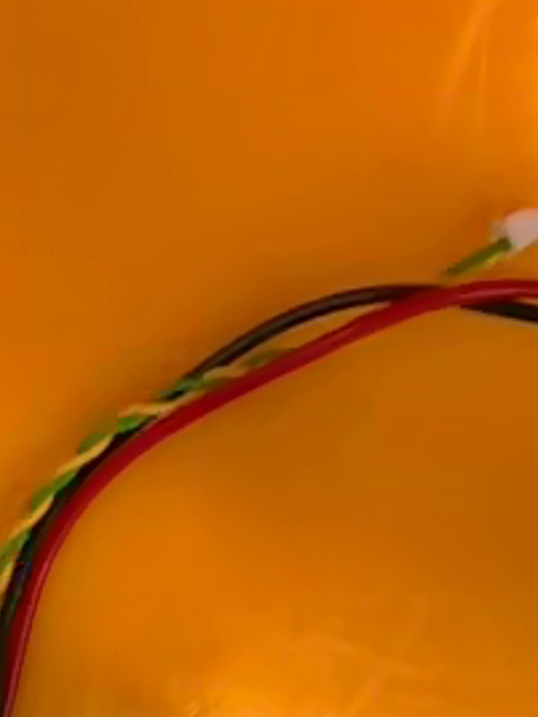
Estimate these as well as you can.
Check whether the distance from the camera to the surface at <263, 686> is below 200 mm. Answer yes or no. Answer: Yes.
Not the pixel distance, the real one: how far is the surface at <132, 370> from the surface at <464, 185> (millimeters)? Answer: 39 mm.
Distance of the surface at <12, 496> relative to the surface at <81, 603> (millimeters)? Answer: 16 mm.
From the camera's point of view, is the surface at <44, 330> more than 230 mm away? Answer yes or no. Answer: No.
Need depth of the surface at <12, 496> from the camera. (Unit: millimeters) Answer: 116 mm.
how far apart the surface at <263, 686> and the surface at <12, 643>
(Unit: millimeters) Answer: 32 mm.
